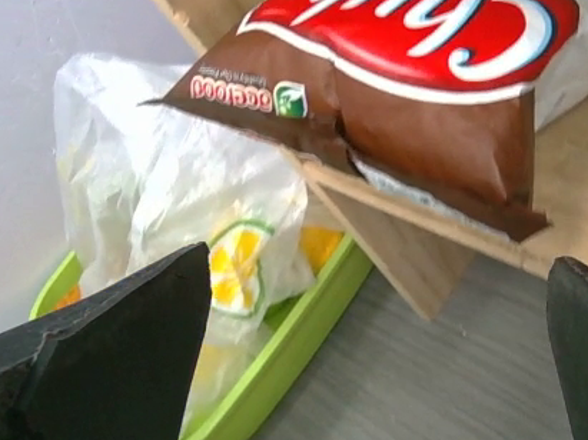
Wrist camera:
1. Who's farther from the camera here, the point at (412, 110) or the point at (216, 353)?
point at (216, 353)
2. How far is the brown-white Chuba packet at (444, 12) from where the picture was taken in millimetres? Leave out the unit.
195
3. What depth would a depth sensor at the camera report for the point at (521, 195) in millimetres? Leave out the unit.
175
